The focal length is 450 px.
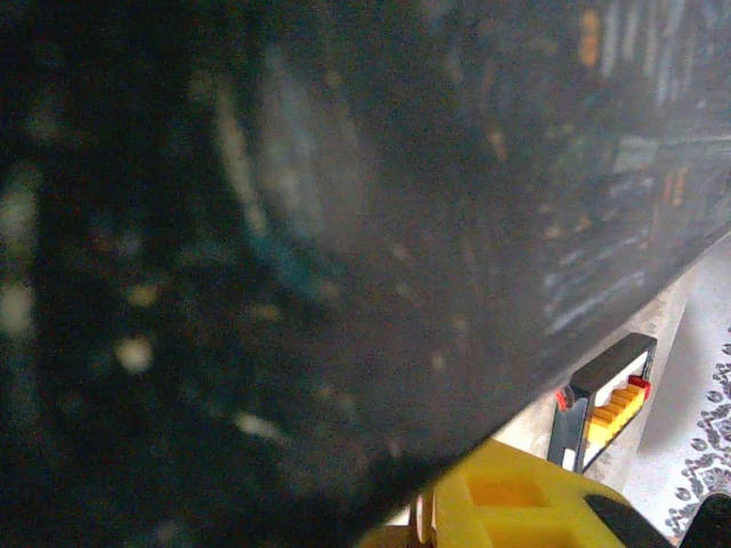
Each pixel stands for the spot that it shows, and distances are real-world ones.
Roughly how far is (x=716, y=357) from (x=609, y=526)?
0.636 m

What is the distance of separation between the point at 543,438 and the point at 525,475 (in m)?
0.247

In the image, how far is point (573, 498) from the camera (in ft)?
0.200

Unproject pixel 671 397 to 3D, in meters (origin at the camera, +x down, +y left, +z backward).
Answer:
(0.155, -0.389, -0.556)

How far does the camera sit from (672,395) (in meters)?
0.555

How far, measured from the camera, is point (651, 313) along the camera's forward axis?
16.10 inches

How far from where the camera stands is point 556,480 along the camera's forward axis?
0.215 ft

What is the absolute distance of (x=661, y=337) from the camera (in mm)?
461

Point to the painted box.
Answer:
[284, 228]

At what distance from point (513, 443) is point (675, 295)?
0.324 meters

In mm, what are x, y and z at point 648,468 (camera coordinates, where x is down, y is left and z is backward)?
(239, -353, -544)

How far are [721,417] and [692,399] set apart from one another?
0.032m

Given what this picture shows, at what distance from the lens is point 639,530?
55mm

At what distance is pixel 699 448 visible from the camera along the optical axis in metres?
0.522

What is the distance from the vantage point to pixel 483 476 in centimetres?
7.0
